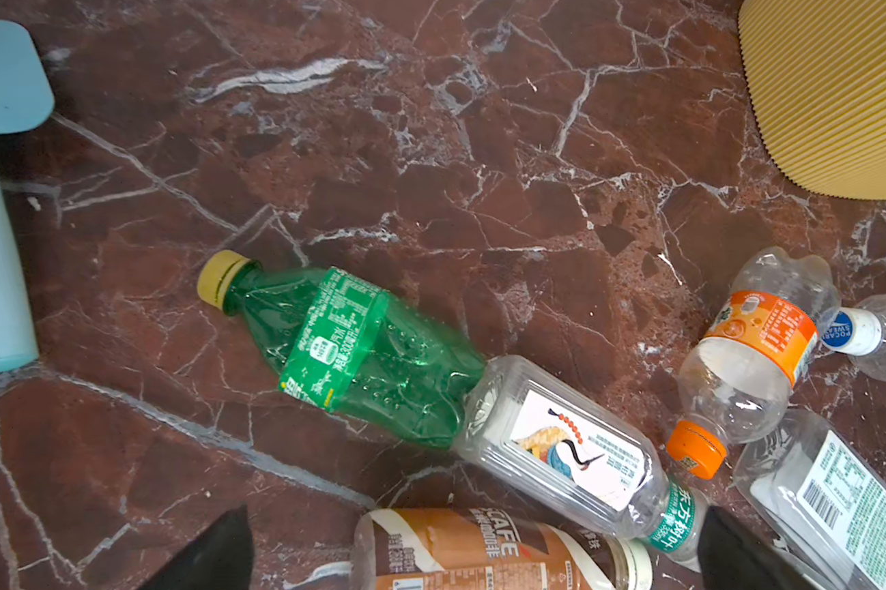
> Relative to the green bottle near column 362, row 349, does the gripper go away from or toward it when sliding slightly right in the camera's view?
Away from.
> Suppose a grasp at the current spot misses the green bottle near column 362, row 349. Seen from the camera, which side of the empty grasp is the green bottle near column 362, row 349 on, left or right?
Left.
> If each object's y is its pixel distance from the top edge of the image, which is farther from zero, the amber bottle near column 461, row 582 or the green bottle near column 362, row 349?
The amber bottle.
